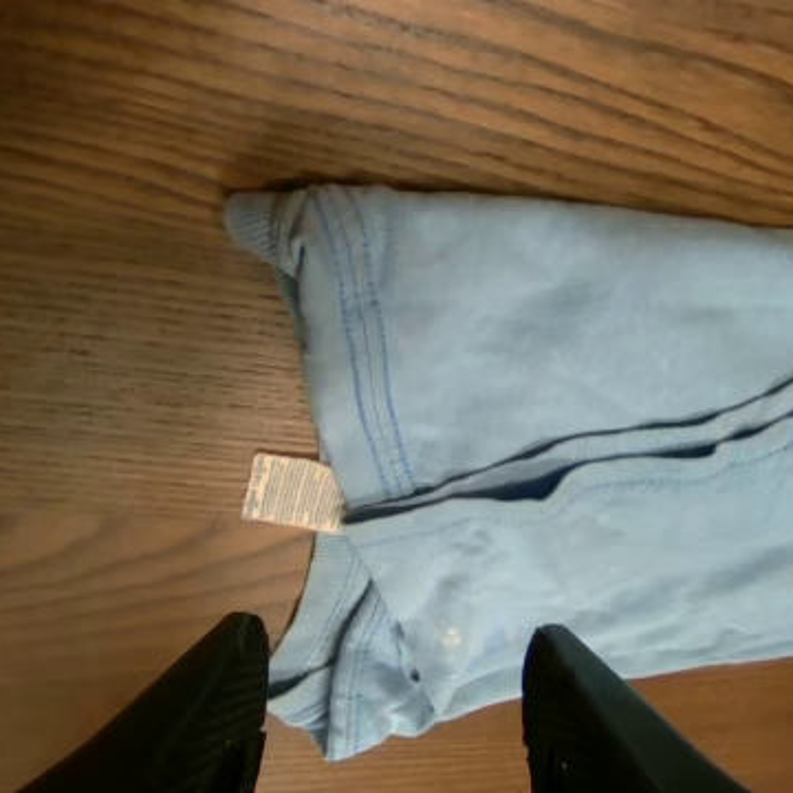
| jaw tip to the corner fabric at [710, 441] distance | 16.0 cm |
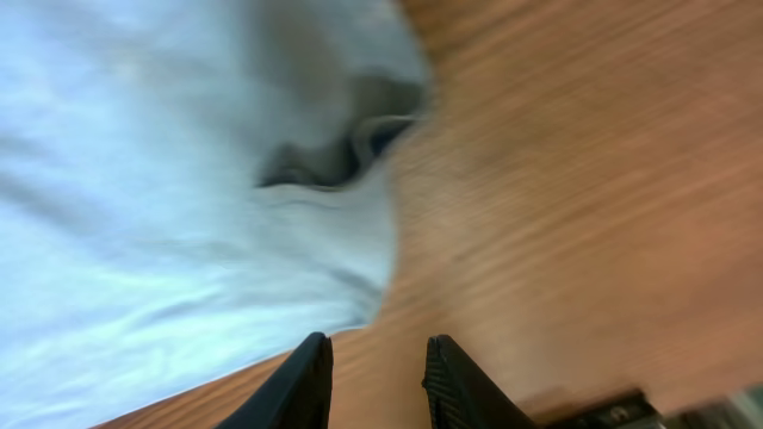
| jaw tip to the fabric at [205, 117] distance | 10.2 cm |
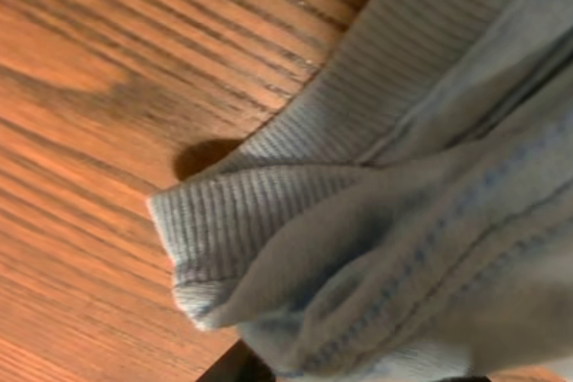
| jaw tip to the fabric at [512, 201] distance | 5.0 cm |
